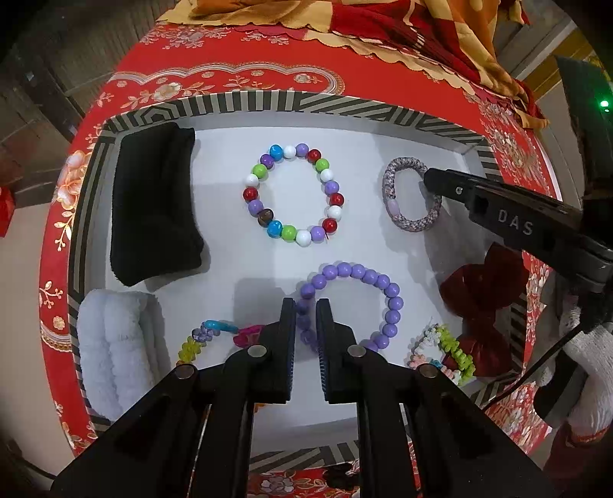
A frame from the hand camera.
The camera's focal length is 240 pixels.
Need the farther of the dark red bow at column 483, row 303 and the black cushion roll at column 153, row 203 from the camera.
The dark red bow
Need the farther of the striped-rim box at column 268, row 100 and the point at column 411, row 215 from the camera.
The point at column 411, row 215
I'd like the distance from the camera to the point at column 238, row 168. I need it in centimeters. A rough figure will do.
Approximately 15 cm
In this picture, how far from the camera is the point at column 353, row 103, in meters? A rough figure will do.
Approximately 0.14 m
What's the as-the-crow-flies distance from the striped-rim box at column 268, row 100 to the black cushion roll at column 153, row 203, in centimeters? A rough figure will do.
Approximately 10 cm
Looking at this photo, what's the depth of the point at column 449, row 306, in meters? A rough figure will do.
Approximately 0.15 m
